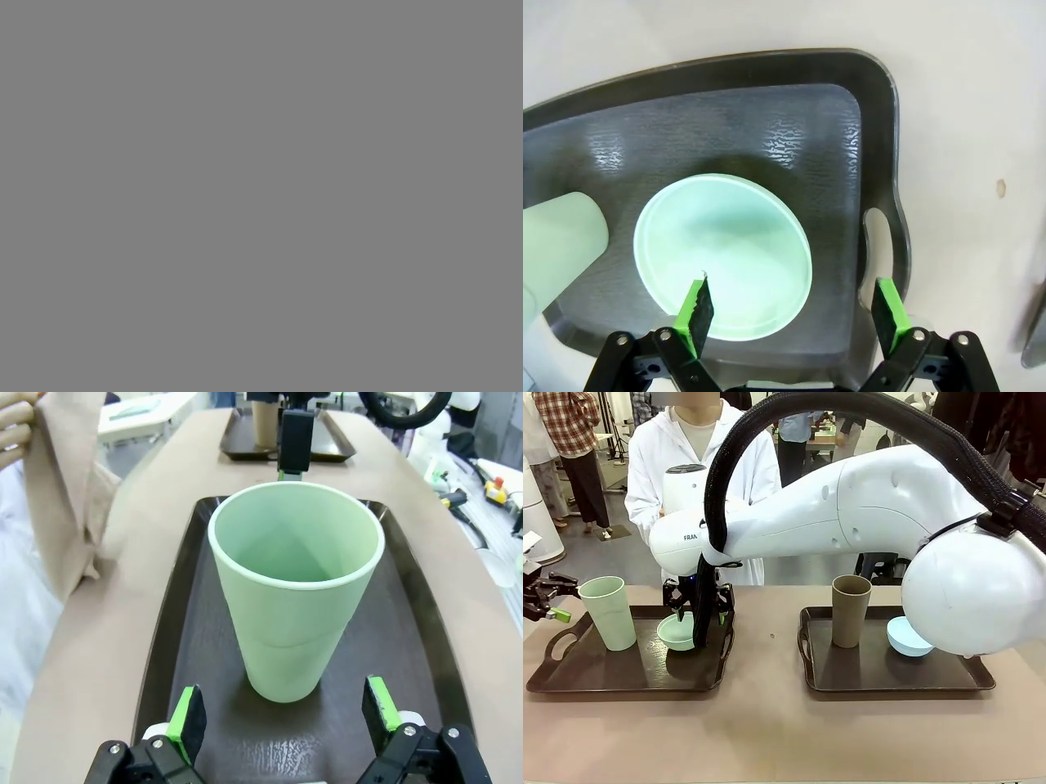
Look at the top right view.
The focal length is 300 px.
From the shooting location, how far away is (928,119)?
18.4cm

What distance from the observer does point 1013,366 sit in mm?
248

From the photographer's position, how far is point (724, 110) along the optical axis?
195mm

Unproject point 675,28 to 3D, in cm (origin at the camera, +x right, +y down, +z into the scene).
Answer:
(-8.0, -12.7, 18.1)

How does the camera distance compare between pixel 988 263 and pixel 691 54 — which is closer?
pixel 691 54

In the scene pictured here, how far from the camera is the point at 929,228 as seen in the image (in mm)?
208

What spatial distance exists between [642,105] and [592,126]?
0.187ft

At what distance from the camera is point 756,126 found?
0.196 metres

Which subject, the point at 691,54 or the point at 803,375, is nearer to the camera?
the point at 691,54

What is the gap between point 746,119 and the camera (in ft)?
0.641

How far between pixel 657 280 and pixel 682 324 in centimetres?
9.3

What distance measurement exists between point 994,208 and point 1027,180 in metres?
0.040

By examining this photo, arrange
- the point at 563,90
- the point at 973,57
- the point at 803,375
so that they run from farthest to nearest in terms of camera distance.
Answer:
the point at 803,375, the point at 563,90, the point at 973,57

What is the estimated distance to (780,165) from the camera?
0.203 m

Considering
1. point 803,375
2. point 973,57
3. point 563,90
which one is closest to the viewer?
point 973,57

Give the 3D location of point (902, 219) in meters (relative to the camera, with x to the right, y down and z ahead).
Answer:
(0.072, 0.011, 0.175)

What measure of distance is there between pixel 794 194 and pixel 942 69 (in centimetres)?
13.9

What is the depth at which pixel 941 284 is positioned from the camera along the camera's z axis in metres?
0.222

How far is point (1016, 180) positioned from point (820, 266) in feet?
0.577

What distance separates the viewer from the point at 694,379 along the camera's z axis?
0.250 ft

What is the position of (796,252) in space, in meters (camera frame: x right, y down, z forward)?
(0.006, 0.029, 0.169)

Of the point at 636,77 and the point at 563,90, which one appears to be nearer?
the point at 636,77

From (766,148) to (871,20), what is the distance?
11.5cm
